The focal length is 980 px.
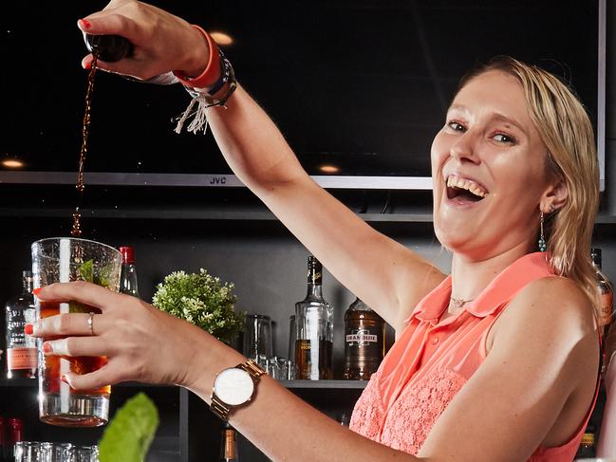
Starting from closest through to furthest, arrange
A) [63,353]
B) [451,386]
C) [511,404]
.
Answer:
[63,353] → [511,404] → [451,386]

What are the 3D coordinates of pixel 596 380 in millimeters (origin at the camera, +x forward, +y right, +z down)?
(1148, 338, 176)

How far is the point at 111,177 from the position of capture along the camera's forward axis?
251cm

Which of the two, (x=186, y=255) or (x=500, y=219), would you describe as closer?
(x=500, y=219)

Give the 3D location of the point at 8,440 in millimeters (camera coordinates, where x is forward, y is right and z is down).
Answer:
(2401, -734, 513)

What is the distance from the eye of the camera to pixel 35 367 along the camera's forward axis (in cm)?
237

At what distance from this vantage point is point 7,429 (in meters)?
2.42

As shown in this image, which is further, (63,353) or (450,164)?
(450,164)

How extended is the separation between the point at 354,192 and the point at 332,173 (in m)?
0.10

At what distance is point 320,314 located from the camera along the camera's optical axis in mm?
2402

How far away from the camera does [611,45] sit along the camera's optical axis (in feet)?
8.66

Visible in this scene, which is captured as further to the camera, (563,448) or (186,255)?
(186,255)

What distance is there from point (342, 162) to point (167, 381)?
5.61 feet

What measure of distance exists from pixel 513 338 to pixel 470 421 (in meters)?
0.13

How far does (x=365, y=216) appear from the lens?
236 cm

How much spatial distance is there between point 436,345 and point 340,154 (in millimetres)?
1234

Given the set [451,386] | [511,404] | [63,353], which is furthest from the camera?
[451,386]

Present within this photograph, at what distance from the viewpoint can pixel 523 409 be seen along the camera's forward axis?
102 cm

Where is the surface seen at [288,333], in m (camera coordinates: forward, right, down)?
(2.57, -0.05, 0.27)

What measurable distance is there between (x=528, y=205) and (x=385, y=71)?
1.25 meters

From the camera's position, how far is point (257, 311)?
2.59 metres

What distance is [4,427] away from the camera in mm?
2409

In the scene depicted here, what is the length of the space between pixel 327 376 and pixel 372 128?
2.13ft
